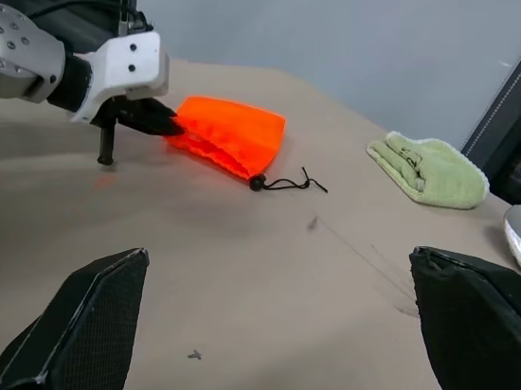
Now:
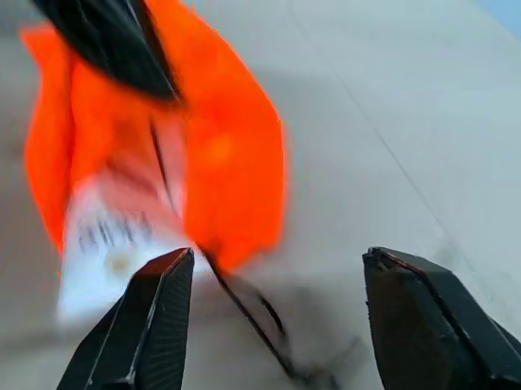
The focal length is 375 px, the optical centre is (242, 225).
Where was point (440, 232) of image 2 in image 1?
[301, 210]
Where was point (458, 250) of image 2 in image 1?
[312, 217]
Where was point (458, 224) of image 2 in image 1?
[310, 205]
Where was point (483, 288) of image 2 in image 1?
[329, 232]
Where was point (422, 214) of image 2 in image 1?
[289, 202]
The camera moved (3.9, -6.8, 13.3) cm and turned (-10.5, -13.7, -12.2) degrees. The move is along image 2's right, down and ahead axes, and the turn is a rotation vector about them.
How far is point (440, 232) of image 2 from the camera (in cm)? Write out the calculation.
Same point in image 1: (301, 210)
Lens distortion: small
Without the rotation = (301, 210) rotated by (10.5, 13.7, 12.2) degrees = (410, 161)
Parallax in y = 161 - 232 = -71 px
Pixels from centre = 161 - 225 = -64 px
Depth = (focal length * move down - pixels from centre * move ahead) / parallax = (375 * (-6.8) - (-64) * 13.3) / (-71) = (-2550 - (-851.2)) / (-71) = -1698.8 / (-71) = 23.9 cm
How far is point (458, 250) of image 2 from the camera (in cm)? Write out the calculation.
Same point in image 1: (312, 217)
Lens distortion: small
Without the rotation = (312, 217) rotated by (10.5, 13.7, 12.2) degrees = (421, 171)
Parallax in y = 171 - 250 = -79 px
Pixels from centre = 171 - 225 = -54 px
Depth = (focal length * move down - pixels from centre * move ahead) / parallax = (375 * (-6.8) - (-54) * 13.3) / (-79) = (-2550 - (-718.2)) / (-79) = -1831.8 / (-79) = 23.2 cm
